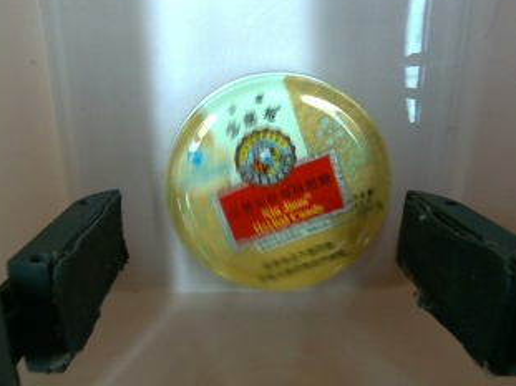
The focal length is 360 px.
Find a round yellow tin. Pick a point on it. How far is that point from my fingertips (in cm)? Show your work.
Where the fingertips would meet: at (256, 207), depth: about 11.2 cm
Round yellow tin: at (279, 188), depth: about 11.3 cm
Forward = object depth - fingertip depth = 11.3 - 11.2 = 0.1 cm
Right of the fingertips: about 0.7 cm
Down from the fingertips: about -0.6 cm
Straight-line distance = sqrt(forward^2 + right^2 + down^2) = sqrt(0.1^2 + 0.7^2 + (-0.6)^2) = 0.9 cm
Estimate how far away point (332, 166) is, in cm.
11.1
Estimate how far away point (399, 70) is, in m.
0.124
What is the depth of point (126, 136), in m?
0.133
